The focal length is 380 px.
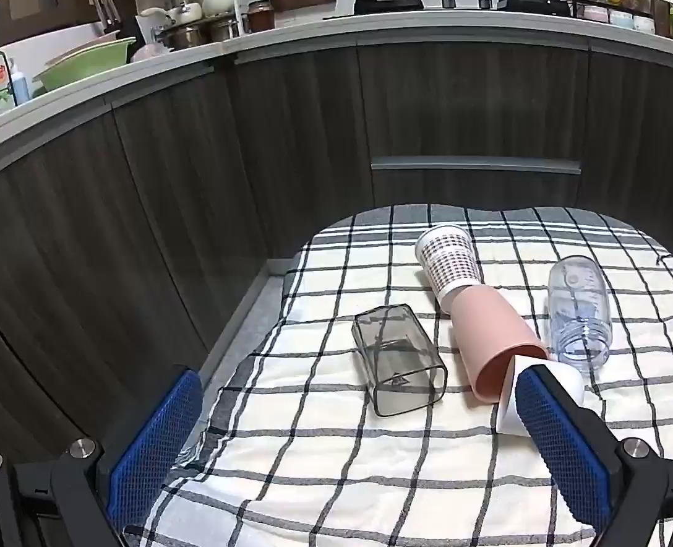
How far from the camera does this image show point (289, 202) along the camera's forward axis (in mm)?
1156

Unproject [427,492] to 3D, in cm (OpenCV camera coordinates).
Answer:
(6.9, 17.5, 25.9)

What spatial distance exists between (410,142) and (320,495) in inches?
35.01

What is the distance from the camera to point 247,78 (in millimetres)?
941

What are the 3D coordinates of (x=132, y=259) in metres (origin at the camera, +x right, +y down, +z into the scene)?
(-0.415, -0.025, 0.690)

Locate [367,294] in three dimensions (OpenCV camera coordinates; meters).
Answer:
(0.039, 0.026, 0.476)

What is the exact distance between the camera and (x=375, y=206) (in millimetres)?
1095

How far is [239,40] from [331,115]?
334 mm

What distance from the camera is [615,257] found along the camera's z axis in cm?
44.9

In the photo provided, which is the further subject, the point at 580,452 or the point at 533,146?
the point at 533,146

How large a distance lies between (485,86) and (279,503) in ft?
3.10

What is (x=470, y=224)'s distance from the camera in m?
0.57

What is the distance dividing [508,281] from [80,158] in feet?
2.33

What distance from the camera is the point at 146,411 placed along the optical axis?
8.0 cm

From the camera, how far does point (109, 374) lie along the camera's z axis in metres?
0.62

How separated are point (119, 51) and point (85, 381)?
2.957 feet

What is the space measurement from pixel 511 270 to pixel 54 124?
0.74 meters

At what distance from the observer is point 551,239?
1.671 ft

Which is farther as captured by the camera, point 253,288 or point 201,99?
point 253,288

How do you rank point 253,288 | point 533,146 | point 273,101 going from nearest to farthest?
1. point 533,146
2. point 273,101
3. point 253,288

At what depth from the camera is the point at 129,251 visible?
2.242 ft

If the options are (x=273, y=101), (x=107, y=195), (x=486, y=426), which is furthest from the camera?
(x=273, y=101)

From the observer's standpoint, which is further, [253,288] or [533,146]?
[253,288]
